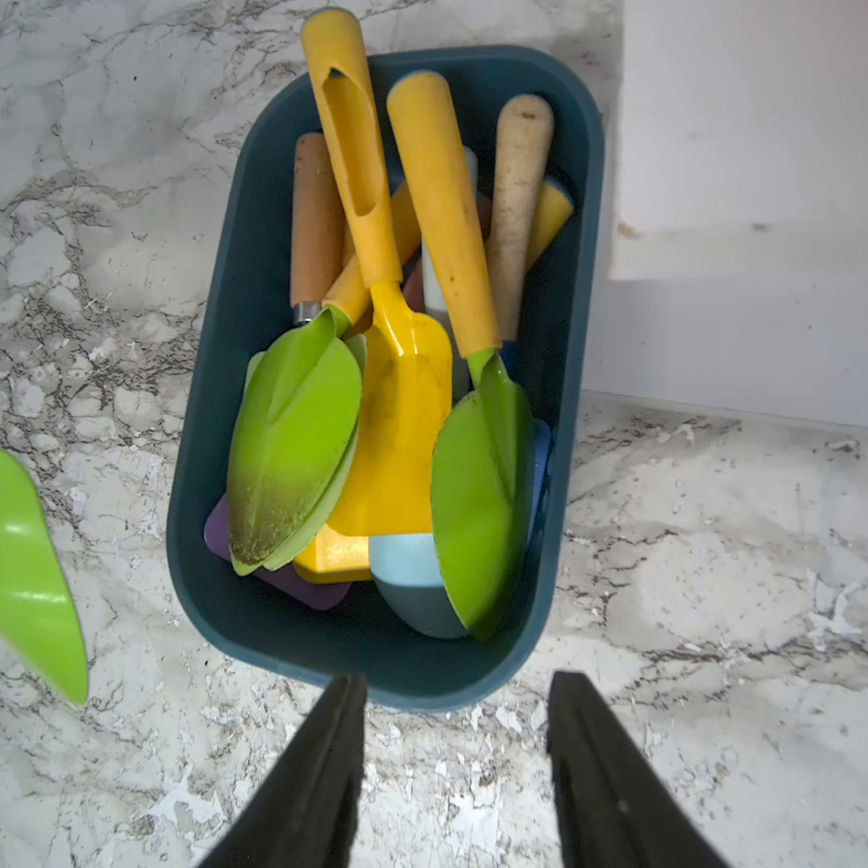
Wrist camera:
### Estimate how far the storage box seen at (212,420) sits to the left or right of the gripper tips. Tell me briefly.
It's 4in to the left.

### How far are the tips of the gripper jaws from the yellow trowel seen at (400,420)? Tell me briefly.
5in.

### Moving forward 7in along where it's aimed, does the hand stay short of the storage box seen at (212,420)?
nope

